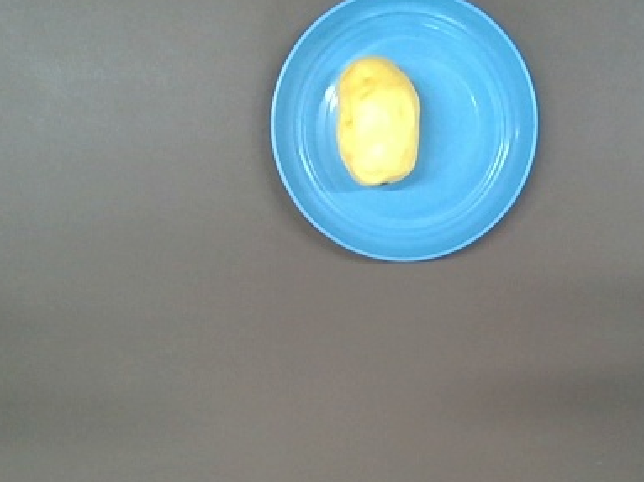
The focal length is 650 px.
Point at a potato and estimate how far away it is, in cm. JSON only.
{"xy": [379, 121], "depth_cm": 45.8}
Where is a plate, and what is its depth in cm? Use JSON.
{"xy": [480, 185], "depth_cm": 51.1}
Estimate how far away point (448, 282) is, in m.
0.537
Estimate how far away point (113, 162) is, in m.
0.514
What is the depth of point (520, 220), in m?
0.526
